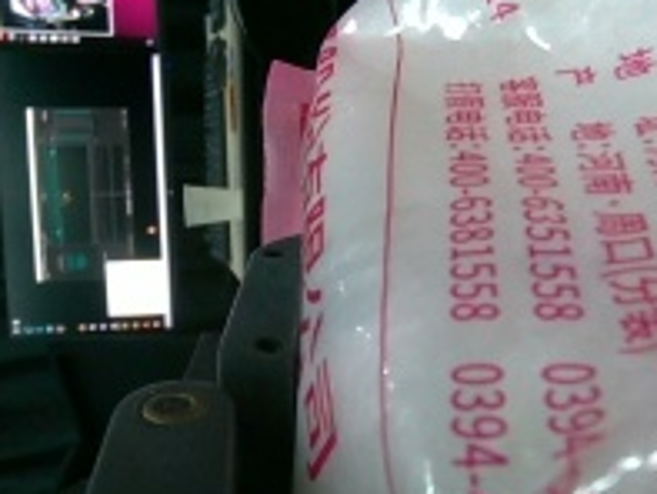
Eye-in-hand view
| the surface at (158,88) camera distance | 216 cm |
| the surface at (415,282) z distance from camera | 8 cm |
| the surface at (48,412) z distance from camera | 277 cm |
| distance from the surface at (88,225) to the surface at (171,348) | 46 cm |
| the surface at (171,348) camera distance | 230 cm |
| estimated 3D distance, the surface at (415,282) to the surface at (158,88) | 218 cm |
